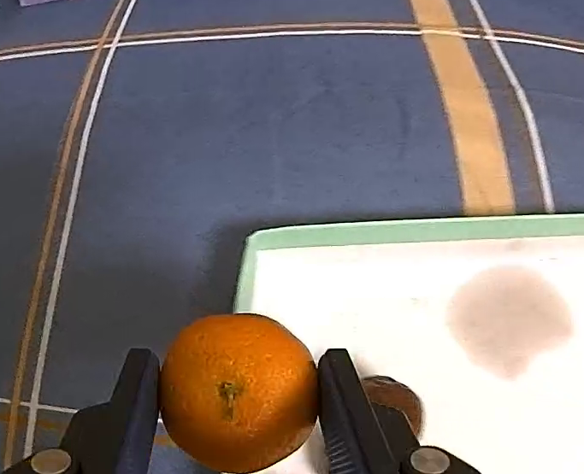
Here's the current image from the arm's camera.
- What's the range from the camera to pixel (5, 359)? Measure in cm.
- I'd estimate 21.1 cm.
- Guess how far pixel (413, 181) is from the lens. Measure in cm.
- 24.4 cm, roughly.
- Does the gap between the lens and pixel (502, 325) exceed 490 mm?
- No
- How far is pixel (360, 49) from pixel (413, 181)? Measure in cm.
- Approximately 9.7 cm.
